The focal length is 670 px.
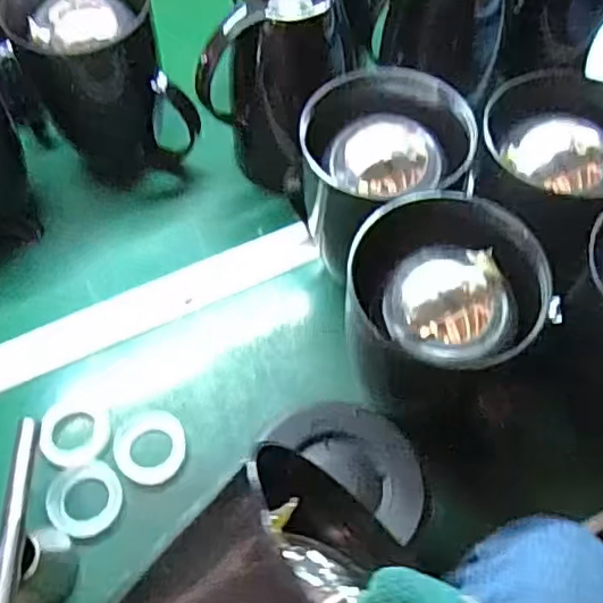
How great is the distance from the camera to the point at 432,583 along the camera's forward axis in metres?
0.232

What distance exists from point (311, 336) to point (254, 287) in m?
0.083

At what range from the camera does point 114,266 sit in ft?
2.461

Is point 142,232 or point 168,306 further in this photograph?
point 142,232

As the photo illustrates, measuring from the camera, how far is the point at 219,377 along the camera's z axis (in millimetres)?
609

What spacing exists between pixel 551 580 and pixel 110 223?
1.812 feet

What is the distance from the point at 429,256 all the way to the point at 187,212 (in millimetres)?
353

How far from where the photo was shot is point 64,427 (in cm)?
58.3

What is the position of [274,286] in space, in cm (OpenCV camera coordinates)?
(-2.7, -1.5, 67.5)

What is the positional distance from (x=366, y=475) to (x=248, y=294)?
27.3 cm

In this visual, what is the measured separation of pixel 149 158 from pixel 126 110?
0.187ft

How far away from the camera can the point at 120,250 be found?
29.42 inches

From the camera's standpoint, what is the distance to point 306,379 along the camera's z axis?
61.0 centimetres

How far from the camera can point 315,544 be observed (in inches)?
10.08

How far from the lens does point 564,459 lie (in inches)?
21.86

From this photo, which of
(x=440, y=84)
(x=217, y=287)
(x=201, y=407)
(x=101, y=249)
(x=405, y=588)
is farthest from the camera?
(x=101, y=249)

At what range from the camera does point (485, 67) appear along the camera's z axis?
0.688 metres

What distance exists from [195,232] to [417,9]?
322mm

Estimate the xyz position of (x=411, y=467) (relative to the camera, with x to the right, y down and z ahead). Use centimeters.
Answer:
(7.3, 10.9, 44.5)

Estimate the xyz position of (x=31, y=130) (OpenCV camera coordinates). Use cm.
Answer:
(-26.8, -17.0, 66.6)

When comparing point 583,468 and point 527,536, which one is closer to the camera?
point 527,536

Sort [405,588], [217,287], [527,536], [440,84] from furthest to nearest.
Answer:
[217,287] > [440,84] > [527,536] > [405,588]

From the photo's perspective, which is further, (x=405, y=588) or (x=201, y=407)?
(x=201, y=407)
